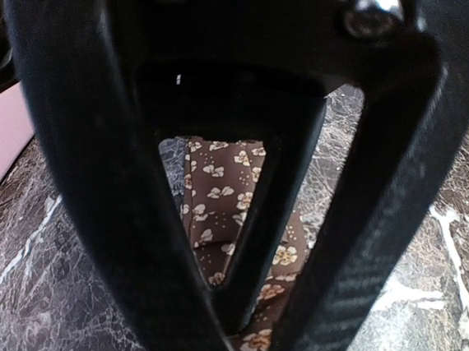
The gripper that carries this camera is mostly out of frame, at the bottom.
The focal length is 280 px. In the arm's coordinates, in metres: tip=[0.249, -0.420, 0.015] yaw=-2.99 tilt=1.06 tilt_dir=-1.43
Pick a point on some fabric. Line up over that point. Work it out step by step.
Fabric: pixel (222, 170)
Going straight down, the gripper lands at: (263, 348)
Gap right in the image: about -0.019 m
Gap up in the image: about 0.086 m
Image right, in the arm's axes = (cos(yaw), sin(yaw)) = (cos(-2.99), sin(-2.99)) = (-0.989, -0.151)
Image up, in the arm's axes = (-sin(yaw), cos(yaw)) = (0.151, -0.989)
Move = gap right * image right + gap up * image up = -0.019 * (-0.989, -0.151) + 0.086 * (0.151, -0.989) = (0.032, -0.082) m
Target = tip + move = (0.249, -0.420) + (0.032, -0.082) = (0.281, -0.502) m
Distance to move = sqrt(0.032^2 + (-0.082)^2) = 0.088 m
Lined up to begin with (within 0.02 m)? 0.088 >= 0.02, so no
